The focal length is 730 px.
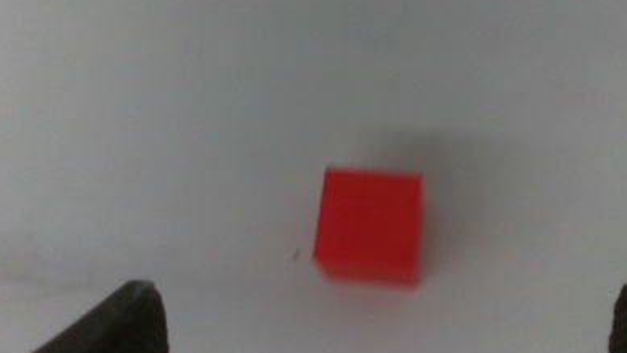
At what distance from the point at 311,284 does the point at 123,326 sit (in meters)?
0.308

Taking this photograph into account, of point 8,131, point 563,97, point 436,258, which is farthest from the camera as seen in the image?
point 8,131

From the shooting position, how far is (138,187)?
1.438 ft

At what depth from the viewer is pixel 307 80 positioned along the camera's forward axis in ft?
1.486

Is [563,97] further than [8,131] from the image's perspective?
No

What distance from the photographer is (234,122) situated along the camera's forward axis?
44.8 centimetres

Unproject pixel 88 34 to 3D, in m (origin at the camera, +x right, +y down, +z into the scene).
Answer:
(-0.148, -0.094, 0.484)

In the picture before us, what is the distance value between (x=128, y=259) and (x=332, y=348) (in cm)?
12.7

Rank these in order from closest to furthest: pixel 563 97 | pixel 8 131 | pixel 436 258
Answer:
pixel 436 258
pixel 563 97
pixel 8 131

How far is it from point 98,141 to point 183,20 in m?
0.098

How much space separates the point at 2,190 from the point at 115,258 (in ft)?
0.285

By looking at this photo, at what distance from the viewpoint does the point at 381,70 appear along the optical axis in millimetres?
449

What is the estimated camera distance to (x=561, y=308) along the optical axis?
1.261ft

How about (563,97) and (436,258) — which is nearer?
(436,258)

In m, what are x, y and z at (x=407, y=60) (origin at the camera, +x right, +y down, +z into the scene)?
(0.058, -0.072, 0.450)

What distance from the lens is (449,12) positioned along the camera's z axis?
1.507 ft

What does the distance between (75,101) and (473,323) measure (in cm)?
27.7

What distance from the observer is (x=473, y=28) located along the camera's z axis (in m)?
0.453

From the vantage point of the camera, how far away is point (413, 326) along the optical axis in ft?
1.282

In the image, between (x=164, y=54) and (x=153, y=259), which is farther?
(x=164, y=54)

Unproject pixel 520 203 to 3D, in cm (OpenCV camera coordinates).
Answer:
(11.6, 1.5, 40.9)

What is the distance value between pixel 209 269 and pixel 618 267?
22.1cm

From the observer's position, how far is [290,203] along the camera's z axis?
42.4 cm
